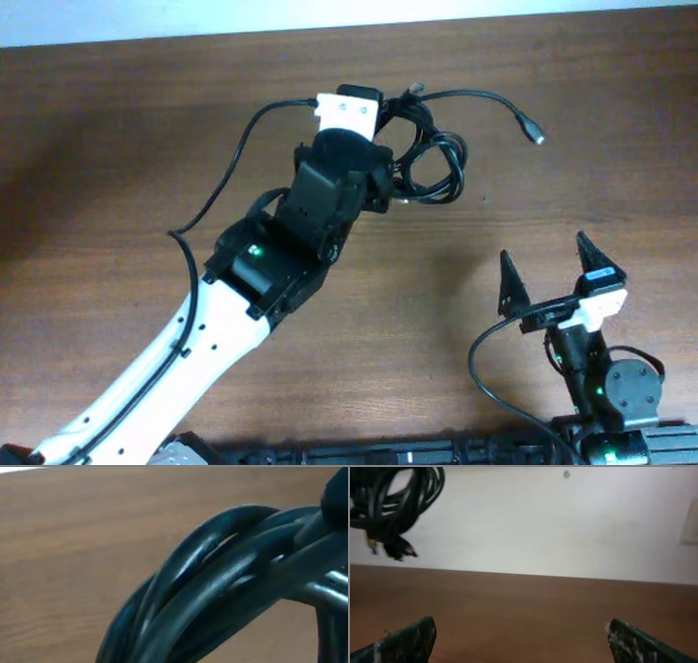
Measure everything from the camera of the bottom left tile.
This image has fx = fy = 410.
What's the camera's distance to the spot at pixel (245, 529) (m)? 0.091m from the camera.
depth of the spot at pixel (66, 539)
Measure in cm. 48.5cm.
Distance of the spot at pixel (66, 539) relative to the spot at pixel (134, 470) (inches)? Looks like 6.2in.
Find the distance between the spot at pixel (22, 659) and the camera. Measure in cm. I'd say 39.4cm.
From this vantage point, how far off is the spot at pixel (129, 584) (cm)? Close to 46.9cm.
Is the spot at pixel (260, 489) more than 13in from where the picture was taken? yes
